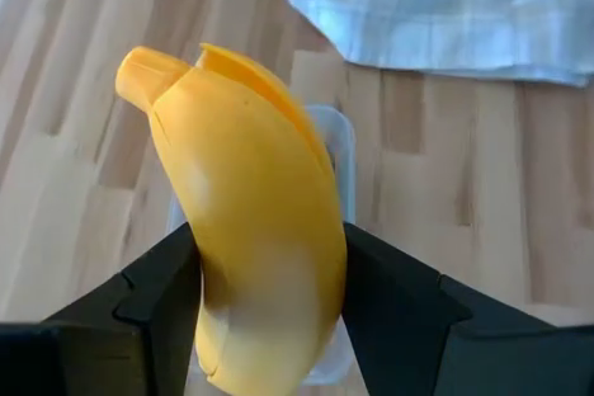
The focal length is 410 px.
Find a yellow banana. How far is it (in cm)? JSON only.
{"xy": [246, 211], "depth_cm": 8.5}
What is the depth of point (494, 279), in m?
0.348
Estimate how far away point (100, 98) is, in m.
0.429
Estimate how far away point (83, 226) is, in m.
0.386
